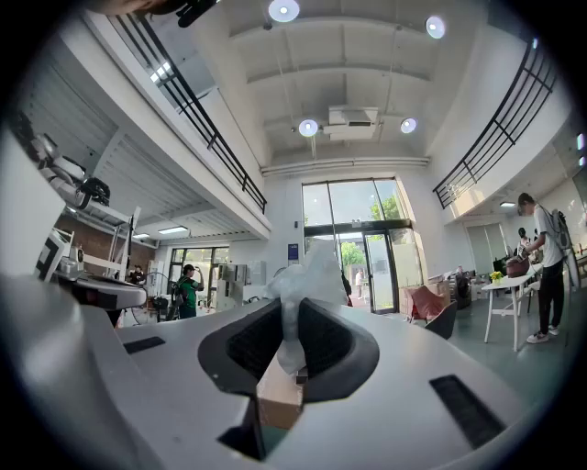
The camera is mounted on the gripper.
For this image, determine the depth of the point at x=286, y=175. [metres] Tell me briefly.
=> In camera coordinates, the point at x=286, y=175 has a depth of 5.17 m.
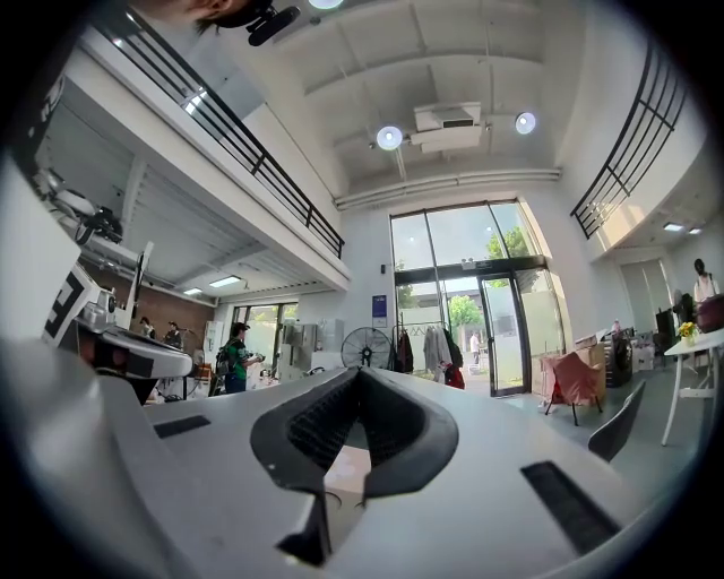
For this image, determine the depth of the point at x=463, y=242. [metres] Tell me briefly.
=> In camera coordinates, the point at x=463, y=242 has a depth of 3.76 m.
